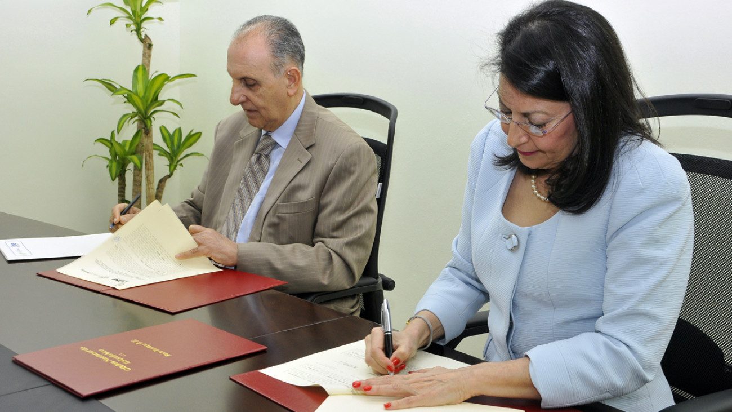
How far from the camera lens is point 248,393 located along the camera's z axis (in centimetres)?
89

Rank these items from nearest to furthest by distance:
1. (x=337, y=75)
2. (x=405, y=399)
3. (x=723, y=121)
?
(x=405, y=399), (x=723, y=121), (x=337, y=75)

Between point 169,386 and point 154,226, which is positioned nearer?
point 169,386

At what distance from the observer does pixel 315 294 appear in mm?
1620

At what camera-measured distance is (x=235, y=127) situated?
7.09 ft

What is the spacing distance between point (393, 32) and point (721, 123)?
1435mm

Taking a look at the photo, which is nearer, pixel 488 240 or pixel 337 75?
pixel 488 240

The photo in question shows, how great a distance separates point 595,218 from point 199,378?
0.71 m

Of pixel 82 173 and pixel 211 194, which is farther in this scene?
pixel 82 173

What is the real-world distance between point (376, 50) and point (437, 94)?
42 cm

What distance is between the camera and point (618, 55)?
102 cm

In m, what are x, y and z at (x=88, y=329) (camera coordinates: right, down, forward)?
(-0.51, 0.23, 1.11)

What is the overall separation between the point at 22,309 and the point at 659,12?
6.76 ft

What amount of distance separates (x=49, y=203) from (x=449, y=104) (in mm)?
2325

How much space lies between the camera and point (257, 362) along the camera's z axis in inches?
39.4

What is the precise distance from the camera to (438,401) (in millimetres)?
872

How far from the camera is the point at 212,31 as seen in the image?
3.70 metres

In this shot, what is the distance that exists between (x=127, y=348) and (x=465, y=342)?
1.91 meters

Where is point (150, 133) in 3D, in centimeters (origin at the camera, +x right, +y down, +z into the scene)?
(-124, -42, 345)

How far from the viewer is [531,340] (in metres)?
1.13

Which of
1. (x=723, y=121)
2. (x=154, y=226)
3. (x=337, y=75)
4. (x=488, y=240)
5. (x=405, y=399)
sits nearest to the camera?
(x=405, y=399)

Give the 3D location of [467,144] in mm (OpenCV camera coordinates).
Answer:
(433, -263, 2576)

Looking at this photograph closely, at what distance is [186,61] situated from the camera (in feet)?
12.7
